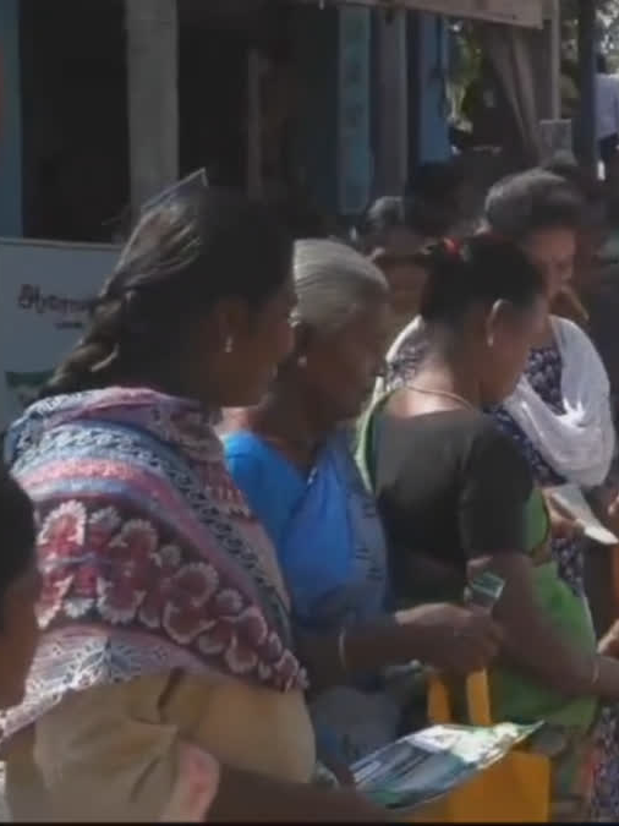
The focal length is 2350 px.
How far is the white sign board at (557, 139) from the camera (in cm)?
1288.3
